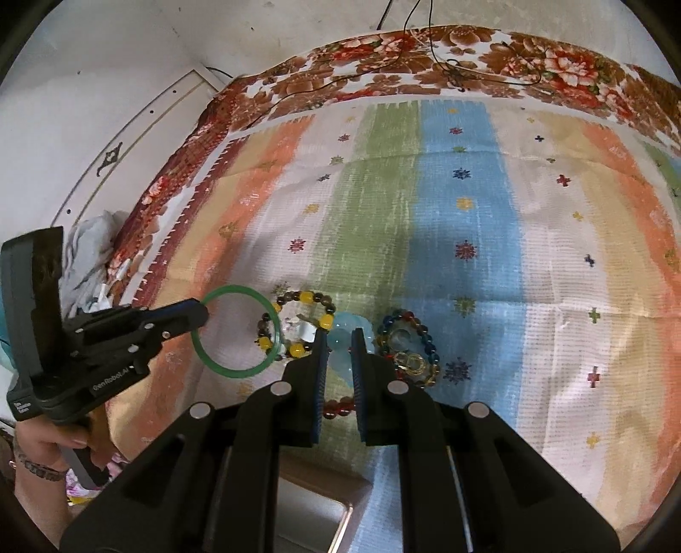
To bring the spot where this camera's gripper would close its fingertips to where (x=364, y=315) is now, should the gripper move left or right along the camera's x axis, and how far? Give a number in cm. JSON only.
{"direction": "right", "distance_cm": 2.1}

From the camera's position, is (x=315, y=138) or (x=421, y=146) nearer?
(x=421, y=146)

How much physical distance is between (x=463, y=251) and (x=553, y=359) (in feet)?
0.448

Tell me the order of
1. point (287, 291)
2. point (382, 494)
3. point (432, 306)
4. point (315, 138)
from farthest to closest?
point (315, 138) > point (287, 291) > point (432, 306) > point (382, 494)

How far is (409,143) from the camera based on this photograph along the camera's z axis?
0.348 metres

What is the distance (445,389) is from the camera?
0.185 m

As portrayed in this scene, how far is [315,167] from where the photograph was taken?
1.263ft

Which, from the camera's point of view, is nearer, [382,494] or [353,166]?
[382,494]

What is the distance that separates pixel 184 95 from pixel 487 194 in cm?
116.7

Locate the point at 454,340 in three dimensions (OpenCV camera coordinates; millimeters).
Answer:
(97, 55, 202)

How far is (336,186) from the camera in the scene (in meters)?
0.347

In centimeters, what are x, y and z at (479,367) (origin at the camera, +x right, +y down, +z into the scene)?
(11.4, 7.5, 18.2)

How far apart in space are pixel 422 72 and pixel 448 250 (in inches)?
21.13

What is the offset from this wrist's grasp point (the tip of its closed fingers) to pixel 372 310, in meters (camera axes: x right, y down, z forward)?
(0.028, -0.004, 0.111)

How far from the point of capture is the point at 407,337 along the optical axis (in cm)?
21.8

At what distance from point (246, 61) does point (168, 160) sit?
542 mm

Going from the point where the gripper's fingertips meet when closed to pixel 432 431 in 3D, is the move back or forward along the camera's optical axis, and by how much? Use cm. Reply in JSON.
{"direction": "back", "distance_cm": 7.3}

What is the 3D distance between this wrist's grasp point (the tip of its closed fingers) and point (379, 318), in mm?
111

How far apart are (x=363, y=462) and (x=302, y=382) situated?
0.502 feet

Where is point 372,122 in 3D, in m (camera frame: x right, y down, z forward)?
(0.056, -0.273, 0.408)

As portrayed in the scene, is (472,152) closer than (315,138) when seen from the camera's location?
Yes

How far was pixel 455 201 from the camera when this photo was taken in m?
0.268

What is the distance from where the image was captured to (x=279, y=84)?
652 mm

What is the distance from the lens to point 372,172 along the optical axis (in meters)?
0.336

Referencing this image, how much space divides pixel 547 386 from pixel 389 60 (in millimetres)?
793

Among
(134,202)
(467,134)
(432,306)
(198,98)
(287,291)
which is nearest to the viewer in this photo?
(432,306)

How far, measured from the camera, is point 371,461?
0.173 metres
